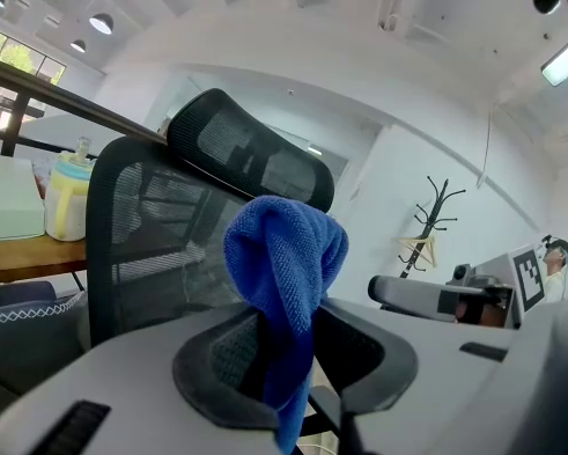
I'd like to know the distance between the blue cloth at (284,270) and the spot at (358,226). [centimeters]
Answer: 147.4 cm
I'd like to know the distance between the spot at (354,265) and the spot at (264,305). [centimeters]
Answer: 150.3 cm
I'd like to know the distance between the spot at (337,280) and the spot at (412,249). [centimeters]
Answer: 67.0 cm
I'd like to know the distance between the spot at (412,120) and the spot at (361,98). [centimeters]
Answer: 51.4 cm
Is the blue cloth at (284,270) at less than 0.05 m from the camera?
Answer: no
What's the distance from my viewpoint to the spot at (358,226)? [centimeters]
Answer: 141.2 cm
